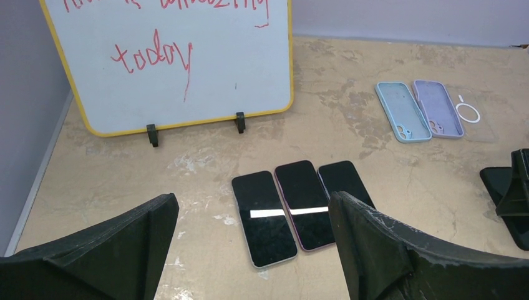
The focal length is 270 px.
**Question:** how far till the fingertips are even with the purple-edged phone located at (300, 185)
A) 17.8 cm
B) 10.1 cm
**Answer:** A

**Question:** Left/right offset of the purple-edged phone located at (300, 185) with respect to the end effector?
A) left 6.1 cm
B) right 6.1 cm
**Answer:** B

